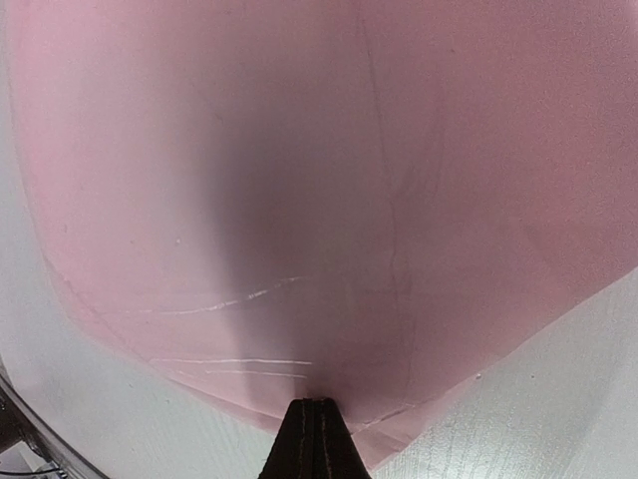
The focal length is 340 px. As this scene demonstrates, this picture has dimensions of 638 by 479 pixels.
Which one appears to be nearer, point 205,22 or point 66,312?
point 205,22

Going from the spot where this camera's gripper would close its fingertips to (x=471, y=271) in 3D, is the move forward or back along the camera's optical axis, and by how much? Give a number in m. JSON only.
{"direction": "back", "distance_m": 0.023}

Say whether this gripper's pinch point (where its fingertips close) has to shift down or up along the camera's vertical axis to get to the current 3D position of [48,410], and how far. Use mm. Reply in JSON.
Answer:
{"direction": "down", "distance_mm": 131}

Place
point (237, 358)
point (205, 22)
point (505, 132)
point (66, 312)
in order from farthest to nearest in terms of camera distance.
point (66, 312)
point (237, 358)
point (205, 22)
point (505, 132)

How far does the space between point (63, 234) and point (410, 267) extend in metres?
0.159

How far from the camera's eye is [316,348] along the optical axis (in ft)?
0.304

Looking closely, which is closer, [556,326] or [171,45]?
[556,326]

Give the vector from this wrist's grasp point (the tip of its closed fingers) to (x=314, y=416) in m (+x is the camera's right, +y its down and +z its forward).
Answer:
(-0.002, -0.004, -0.010)

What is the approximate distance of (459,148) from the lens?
6.5 centimetres

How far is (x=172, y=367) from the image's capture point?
12.5 cm

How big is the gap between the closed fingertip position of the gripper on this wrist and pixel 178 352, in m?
0.060

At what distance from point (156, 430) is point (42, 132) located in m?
0.164

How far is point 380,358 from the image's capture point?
84 mm

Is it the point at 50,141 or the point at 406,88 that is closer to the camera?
the point at 406,88

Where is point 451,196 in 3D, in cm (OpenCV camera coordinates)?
(2.9, -0.9, 6.8)

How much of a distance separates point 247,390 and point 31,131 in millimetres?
171

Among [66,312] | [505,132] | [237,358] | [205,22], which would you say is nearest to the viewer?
[505,132]

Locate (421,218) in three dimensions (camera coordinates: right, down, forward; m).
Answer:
(0.024, -0.005, 0.072)

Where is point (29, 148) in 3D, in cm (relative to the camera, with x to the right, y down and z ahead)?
(-15.5, -5.0, 14.0)

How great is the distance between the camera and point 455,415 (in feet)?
0.262

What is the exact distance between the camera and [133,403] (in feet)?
0.492

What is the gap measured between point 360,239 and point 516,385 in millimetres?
55

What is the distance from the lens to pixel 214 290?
10.5 cm

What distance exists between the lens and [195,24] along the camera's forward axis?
8.4 cm

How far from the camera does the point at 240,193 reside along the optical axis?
0.091 m

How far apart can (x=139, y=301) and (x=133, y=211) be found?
3.7cm
